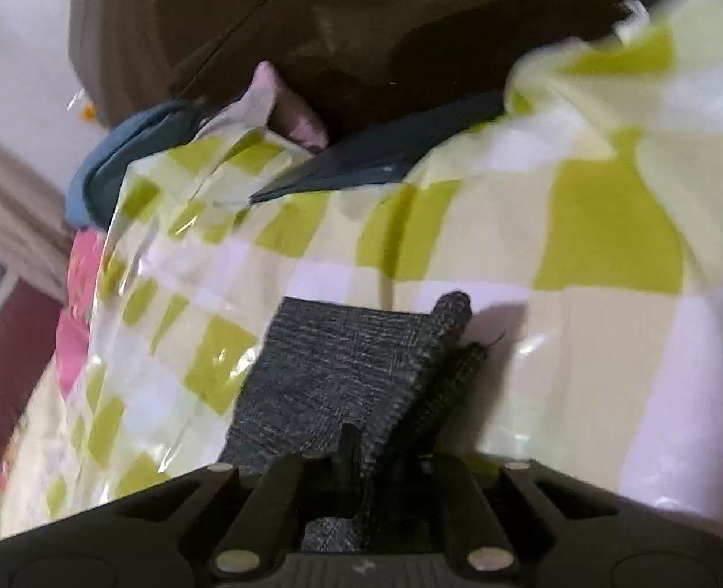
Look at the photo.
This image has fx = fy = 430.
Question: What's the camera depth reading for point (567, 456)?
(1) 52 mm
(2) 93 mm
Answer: 2

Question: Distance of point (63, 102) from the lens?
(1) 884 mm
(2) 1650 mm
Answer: 2

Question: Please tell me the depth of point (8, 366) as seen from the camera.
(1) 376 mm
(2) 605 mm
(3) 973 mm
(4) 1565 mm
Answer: 4

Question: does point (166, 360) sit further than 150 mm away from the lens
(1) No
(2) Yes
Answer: 2

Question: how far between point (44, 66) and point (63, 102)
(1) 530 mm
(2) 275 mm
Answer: 2

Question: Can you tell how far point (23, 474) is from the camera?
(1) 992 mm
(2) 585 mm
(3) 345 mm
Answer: 2

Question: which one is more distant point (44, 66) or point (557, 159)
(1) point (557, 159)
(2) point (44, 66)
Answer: 2

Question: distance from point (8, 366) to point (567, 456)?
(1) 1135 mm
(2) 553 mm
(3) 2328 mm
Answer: 3

